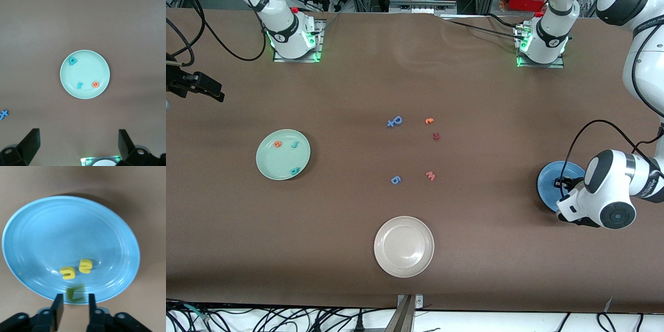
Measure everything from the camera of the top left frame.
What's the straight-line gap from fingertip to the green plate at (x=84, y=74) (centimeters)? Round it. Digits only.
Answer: 40
